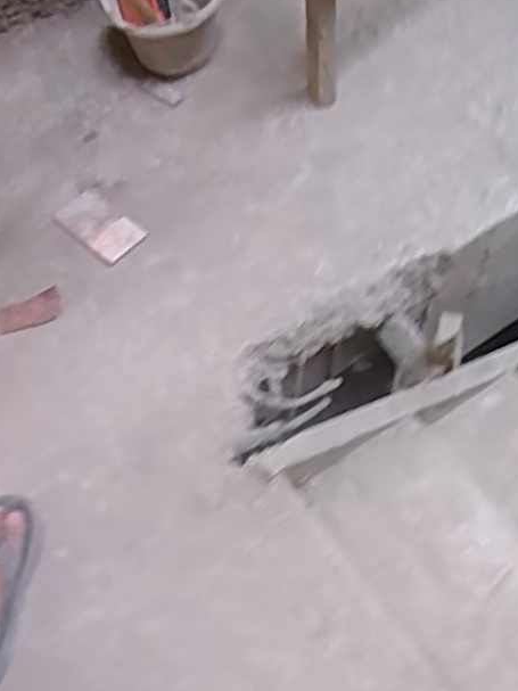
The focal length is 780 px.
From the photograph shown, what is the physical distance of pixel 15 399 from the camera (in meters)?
1.275

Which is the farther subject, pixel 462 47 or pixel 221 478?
pixel 462 47

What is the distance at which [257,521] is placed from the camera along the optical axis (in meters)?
1.150

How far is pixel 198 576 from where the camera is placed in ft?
3.677

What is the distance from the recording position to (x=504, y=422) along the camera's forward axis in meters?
1.467

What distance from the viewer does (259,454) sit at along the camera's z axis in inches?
47.39

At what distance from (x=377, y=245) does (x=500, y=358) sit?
1.209ft

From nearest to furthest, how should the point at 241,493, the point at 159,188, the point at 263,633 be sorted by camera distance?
the point at 263,633
the point at 241,493
the point at 159,188

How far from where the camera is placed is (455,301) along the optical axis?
1499 mm

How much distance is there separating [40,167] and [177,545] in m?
0.750

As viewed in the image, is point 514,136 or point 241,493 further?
point 514,136

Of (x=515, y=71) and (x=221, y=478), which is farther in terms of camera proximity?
(x=515, y=71)

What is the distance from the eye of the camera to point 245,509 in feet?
3.814

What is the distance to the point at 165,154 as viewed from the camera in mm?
1476

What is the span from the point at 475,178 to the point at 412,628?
800 mm

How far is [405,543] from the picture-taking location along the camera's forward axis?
4.092 ft

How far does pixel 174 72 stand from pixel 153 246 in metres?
0.399

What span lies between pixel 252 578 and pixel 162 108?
91.3 cm

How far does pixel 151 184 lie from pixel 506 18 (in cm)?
81.7

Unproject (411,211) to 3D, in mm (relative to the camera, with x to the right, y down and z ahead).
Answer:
(272, -240, 1385)

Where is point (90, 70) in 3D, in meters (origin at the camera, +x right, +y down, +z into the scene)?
(-0.331, -0.542, 1.552)

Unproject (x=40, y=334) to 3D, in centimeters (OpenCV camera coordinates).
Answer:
(-36.5, -1.9, 131.4)

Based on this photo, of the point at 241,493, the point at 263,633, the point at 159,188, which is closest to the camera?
the point at 263,633
